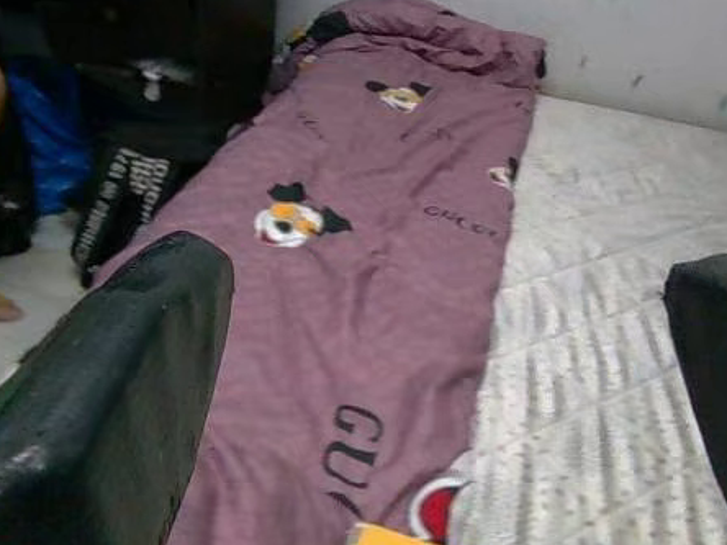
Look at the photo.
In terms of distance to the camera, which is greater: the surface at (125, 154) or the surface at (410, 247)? Looks like the surface at (125, 154).
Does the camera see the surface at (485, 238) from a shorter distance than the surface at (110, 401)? No.
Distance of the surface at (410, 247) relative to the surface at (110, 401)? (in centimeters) Somewhere around 73.4 centimeters.
